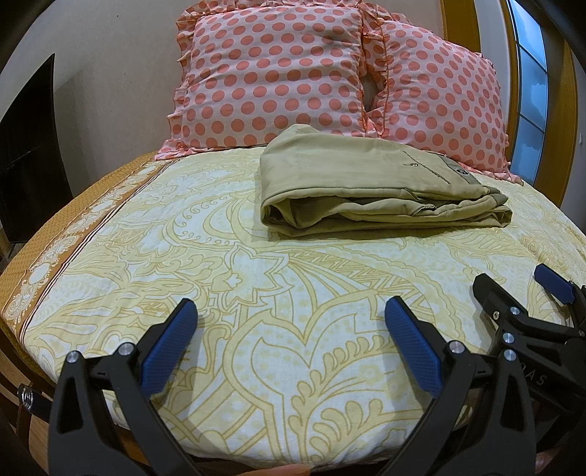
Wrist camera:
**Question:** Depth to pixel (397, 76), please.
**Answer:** 36.9 cm

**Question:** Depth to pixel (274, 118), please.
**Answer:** 39.6 cm

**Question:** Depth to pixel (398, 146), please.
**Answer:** 32.2 cm

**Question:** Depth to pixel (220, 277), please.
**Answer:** 13.6 cm

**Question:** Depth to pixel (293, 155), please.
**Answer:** 25.2 cm

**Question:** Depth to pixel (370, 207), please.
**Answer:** 15.8 cm

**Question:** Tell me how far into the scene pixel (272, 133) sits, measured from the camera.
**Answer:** 41.1 cm

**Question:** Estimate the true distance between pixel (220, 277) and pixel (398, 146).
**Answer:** 34.2 cm

